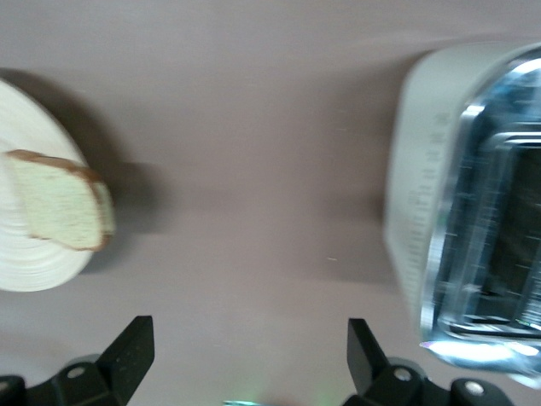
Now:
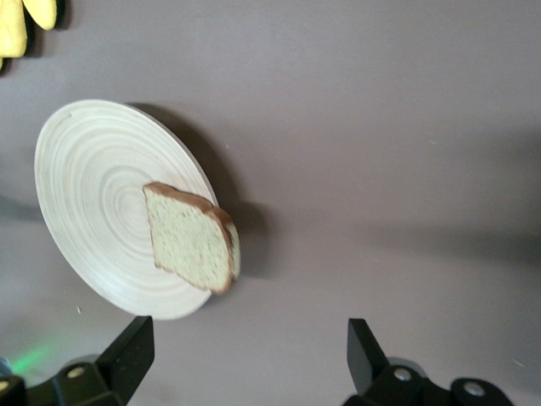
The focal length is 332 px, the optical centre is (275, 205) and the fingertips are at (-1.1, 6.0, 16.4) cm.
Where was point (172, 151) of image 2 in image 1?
[33, 115]
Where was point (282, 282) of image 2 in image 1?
[173, 235]
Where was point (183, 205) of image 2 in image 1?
[48, 168]
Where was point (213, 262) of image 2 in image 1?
[85, 221]
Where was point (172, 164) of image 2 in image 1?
[35, 128]
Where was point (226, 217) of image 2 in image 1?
[95, 176]
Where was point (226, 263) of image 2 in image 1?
[97, 220]
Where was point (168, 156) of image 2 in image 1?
[30, 121]
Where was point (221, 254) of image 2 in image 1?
[91, 211]
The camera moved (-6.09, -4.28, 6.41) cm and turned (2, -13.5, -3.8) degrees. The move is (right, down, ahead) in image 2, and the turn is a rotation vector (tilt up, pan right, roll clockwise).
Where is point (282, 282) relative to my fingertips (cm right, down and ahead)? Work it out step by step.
Match in image 1: (173, 235)
Lens distortion: small
Corrected for the turn = (173, 235) rotated by (-2, 13.5, 3.8) degrees = (252, 241)
Disparity in y = 241 - 282 = -41 px
Pixels from centre = 241 - 205 = 36 px
Depth = (focal length · move down - pixels from centre · move ahead) / disparity = (332 · (-4.28) - 36 · 6.41) / (-41) = (-1420.96 - 230.76) / (-41) = -1651.72 / (-41) = 40.3 cm
Right of the camera = (x - centre x) · depth / focal length = (282 - 275) · 40.3 / 332 = 0.8 cm
Down from the camera = (y - centre y) · depth / focal length = (282 - 205) · 40.3 / 332 = 9.3 cm
From the fingertips = (right, down, depth) - fingertips = (0.8, 9.3, 40.3) - (-1.1, 6.0, 16.4) = (1.9, 3.3, 23.9) cm
Is that point where the fingertips would close? no
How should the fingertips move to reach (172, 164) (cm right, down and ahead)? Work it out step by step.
Match in image 1: (35, 128)
Lens distortion: small, but the point shifts too little to triangulate reliably
Estimated depth ≈ 38.0 cm
Right of the camera = (x - centre x) · depth / focal length = (172 - 275) · 38.0 / 332 = -11.8 cm
Down from the camera = (y - centre y) · depth / focal length = (164 - 205) · 38.0 / 332 = -4.7 cm
From the fingertips = (right, down, depth) - fingertips = (-11.8, -4.7, 38.0) - (-1.1, 6.0, 16.4) = (-10.7, -10.7, 21.6) cm
Is that point where the fingertips would close? no
